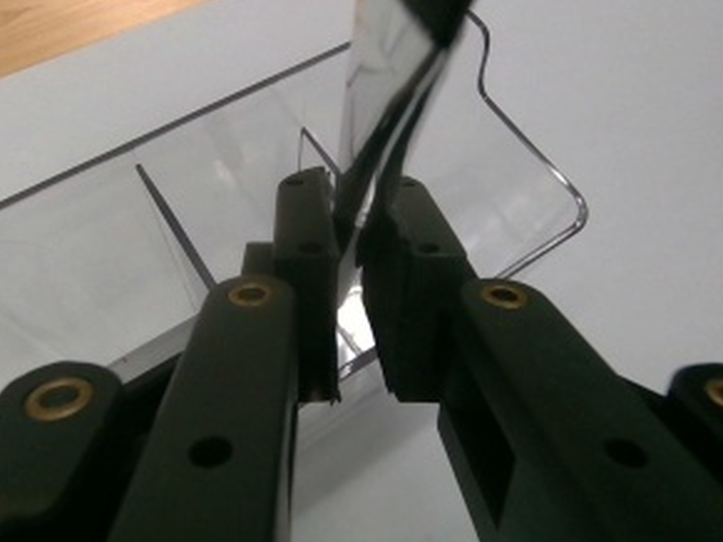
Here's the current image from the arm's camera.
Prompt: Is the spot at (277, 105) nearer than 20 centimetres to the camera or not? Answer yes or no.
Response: Yes

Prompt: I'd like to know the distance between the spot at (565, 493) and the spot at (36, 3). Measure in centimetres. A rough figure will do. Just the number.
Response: 33

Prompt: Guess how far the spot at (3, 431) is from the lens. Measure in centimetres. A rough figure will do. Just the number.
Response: 5

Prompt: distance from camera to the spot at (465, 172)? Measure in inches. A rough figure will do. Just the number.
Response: 9

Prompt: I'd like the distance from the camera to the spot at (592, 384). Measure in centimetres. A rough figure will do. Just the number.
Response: 7

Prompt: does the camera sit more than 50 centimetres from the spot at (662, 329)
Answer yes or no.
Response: No

